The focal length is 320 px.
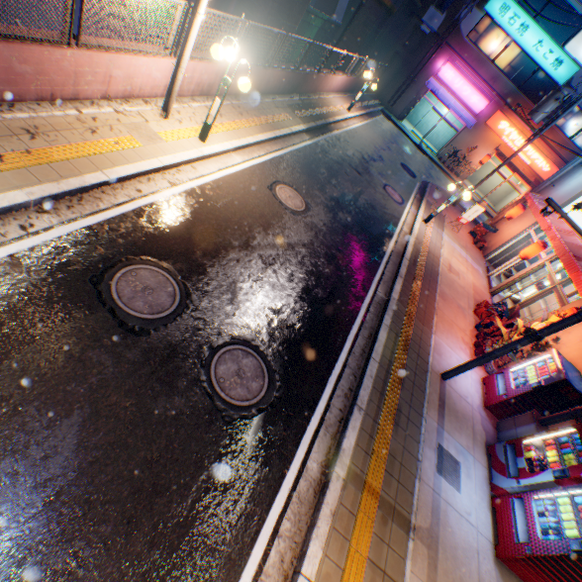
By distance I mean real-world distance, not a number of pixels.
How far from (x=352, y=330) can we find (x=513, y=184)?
27554 mm

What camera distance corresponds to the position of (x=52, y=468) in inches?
135

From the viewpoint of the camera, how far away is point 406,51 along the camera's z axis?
2580 cm

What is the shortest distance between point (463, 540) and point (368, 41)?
2857 centimetres

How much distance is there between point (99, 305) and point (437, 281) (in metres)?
11.0

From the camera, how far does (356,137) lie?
17745 millimetres

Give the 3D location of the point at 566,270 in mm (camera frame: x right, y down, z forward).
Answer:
(8512, -631, 9711)

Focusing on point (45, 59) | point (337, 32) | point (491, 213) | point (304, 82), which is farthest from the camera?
point (337, 32)

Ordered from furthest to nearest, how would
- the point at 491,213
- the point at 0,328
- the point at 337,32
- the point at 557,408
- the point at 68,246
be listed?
the point at 337,32 → the point at 491,213 → the point at 557,408 → the point at 68,246 → the point at 0,328

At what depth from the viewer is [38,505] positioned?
3224 mm

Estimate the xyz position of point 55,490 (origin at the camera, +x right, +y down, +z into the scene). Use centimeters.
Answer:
(-246, 209, 335)

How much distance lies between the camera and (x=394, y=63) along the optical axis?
88.6 feet

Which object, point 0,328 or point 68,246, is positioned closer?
point 0,328

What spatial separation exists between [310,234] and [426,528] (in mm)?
6983

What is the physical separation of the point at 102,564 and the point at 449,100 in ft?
105

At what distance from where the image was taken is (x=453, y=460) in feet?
22.1

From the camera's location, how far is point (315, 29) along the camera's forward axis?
133 ft

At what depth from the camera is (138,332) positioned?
476 cm

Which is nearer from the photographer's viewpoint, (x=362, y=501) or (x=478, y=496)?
(x=362, y=501)

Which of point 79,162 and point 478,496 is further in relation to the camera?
point 478,496

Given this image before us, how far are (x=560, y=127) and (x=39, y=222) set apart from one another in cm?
3289

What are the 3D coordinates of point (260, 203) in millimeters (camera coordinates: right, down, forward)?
(-811, -2372, 8552)

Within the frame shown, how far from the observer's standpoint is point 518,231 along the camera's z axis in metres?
16.2
